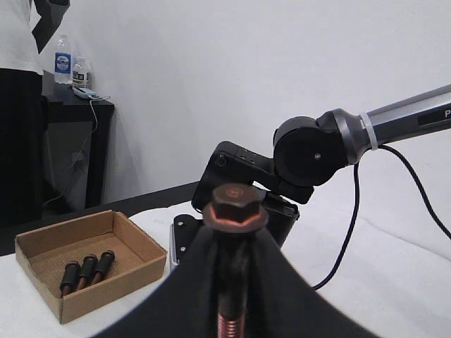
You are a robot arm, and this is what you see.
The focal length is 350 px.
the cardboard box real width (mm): 166
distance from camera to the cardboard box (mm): 526
